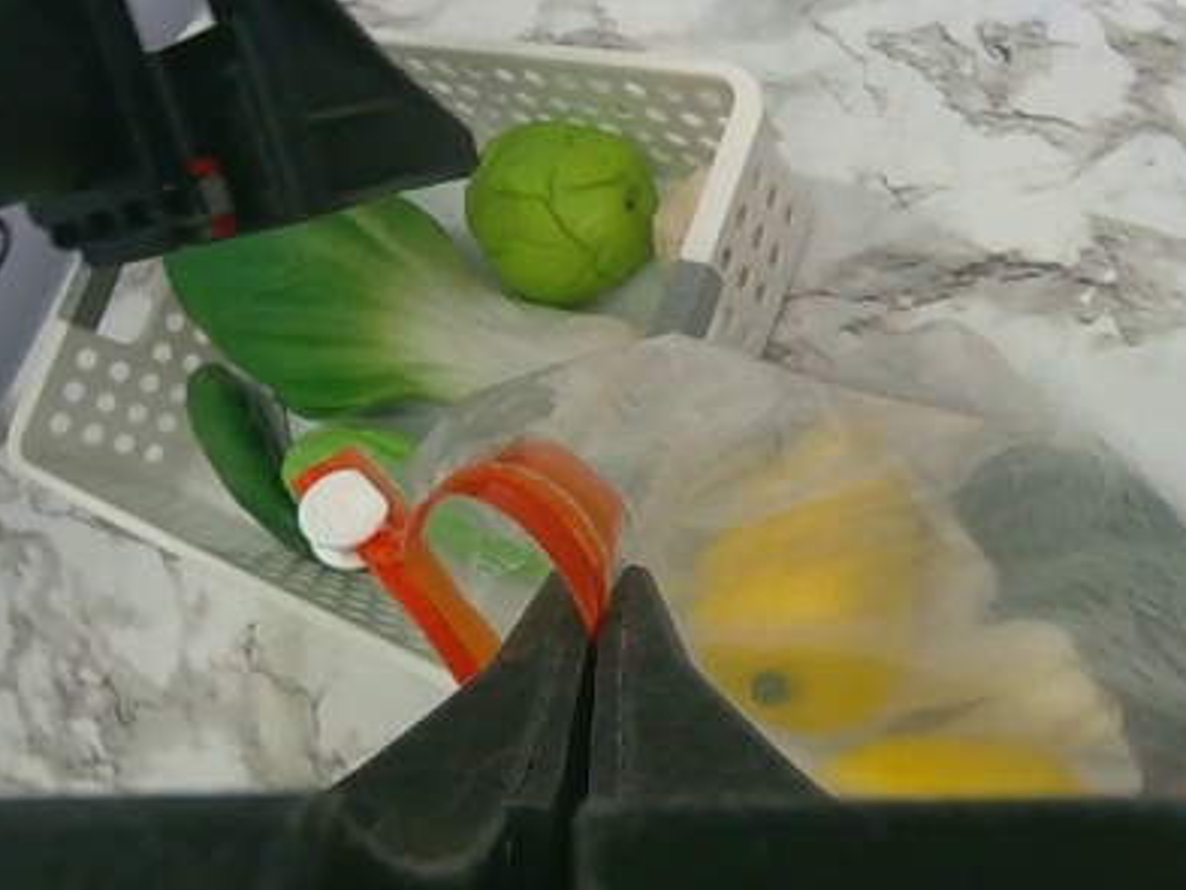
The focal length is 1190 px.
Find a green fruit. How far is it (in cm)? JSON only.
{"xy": [562, 197], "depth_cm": 41.3}
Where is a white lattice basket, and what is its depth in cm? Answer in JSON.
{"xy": [98, 432], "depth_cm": 50.9}
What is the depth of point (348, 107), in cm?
31.9
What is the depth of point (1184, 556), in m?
0.337
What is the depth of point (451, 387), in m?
0.426
